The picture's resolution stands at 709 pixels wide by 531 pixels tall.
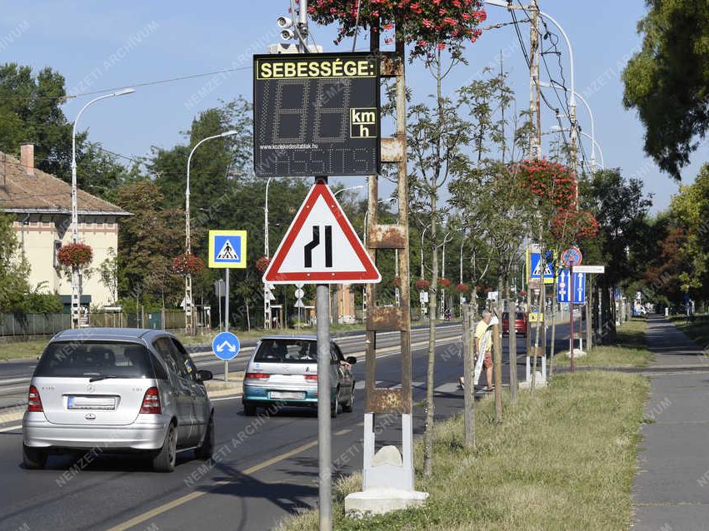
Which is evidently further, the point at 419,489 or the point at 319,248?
the point at 419,489

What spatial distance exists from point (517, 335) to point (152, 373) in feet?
201

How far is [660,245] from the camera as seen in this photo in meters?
52.4

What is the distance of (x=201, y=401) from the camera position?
14788mm

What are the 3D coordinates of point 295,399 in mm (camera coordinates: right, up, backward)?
(-1069, -2416, -21725)

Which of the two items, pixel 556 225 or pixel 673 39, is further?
pixel 673 39

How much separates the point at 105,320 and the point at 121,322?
1.39 metres

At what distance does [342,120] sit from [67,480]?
5978 mm

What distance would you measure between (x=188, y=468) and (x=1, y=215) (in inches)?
1725

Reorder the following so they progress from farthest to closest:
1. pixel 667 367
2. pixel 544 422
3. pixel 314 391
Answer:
pixel 667 367 → pixel 314 391 → pixel 544 422

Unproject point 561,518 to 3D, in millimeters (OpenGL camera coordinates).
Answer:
(1581, -1934, -9218)

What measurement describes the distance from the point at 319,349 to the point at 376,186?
3.29 m

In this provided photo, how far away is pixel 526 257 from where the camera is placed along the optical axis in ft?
77.6

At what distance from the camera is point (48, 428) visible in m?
13.1

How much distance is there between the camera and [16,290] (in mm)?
57507

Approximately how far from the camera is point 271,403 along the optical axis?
21.6m

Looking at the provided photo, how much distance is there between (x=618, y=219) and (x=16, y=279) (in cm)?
2823

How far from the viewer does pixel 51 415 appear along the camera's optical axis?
13.1 meters

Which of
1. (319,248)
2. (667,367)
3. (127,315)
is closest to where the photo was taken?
(319,248)

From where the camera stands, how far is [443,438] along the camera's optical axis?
15832 millimetres

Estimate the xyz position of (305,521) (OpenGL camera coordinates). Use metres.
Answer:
(-0.39, -2.02, -9.47)

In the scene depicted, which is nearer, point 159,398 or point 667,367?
point 159,398

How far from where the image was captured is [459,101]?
13.8 m
